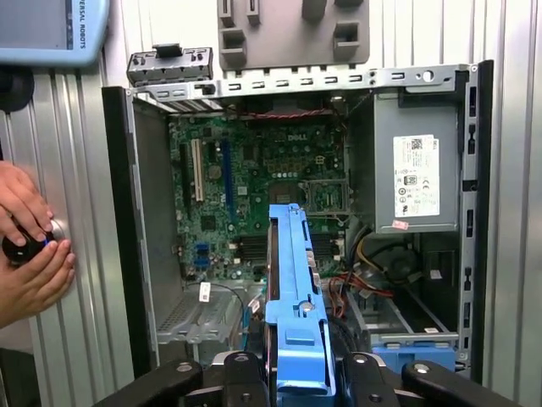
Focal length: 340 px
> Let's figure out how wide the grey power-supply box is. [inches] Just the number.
3.8
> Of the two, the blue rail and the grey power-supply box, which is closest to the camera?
blue rail
